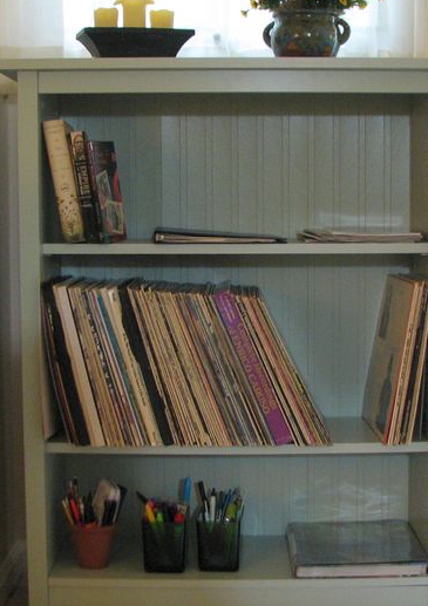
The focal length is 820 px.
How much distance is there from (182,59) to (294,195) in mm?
428

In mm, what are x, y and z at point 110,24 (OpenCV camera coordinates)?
(-201, -544, 1574)

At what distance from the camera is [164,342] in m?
1.56

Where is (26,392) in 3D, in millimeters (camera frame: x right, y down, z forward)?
(-358, 170, 1570)

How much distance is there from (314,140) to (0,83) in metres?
0.69

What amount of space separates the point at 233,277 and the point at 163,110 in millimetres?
392

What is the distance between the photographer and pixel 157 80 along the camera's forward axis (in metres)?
1.50

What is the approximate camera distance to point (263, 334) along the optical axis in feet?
5.14

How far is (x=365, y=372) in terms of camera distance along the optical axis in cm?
180

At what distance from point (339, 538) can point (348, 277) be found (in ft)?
1.82

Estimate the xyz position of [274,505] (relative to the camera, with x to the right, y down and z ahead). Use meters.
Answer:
(0.14, 0.45, 1.84)

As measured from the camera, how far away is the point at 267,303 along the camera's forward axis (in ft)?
5.89

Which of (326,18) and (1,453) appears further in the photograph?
(1,453)

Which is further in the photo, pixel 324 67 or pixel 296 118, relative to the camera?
pixel 296 118

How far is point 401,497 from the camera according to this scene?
1.84 m

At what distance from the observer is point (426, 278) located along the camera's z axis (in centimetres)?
161

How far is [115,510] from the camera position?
167cm

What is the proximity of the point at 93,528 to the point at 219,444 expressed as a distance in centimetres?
31

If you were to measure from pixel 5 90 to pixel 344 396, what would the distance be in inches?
39.0

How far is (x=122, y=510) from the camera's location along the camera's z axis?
6.05ft

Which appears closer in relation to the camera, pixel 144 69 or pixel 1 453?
pixel 144 69
